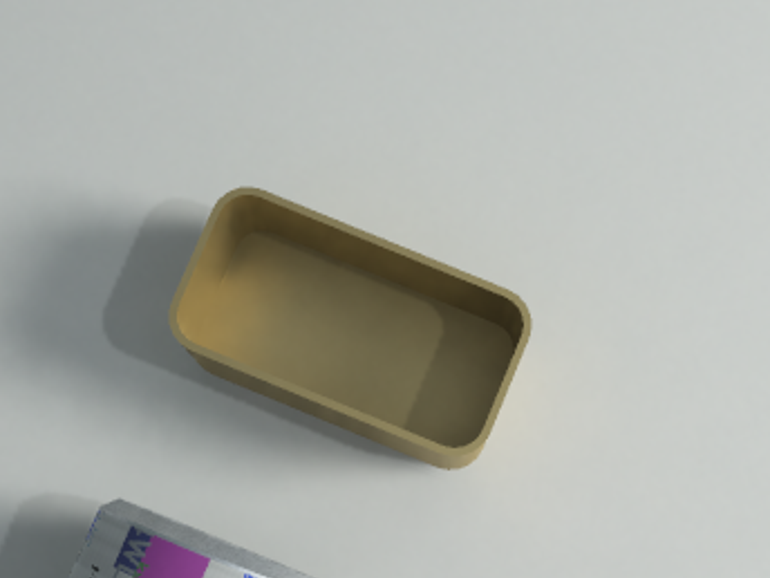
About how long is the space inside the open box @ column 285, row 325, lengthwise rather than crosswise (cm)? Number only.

9.2

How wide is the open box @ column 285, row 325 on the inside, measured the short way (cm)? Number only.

4.6

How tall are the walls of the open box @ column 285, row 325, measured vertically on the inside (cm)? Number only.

4.0

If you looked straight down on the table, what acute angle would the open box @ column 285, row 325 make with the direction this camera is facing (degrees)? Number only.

63

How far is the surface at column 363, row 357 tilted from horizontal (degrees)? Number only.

0

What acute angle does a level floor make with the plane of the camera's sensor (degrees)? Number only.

12

